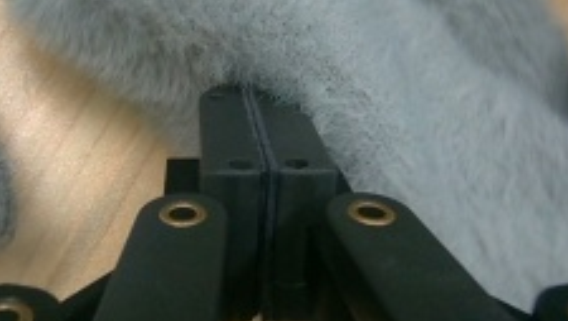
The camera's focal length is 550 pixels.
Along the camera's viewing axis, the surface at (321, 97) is 4.2 inches out.
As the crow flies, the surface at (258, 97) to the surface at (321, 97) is 0.5 inches.
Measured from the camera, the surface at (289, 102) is 4.2 inches away.
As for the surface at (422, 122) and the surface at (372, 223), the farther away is the surface at (422, 122).
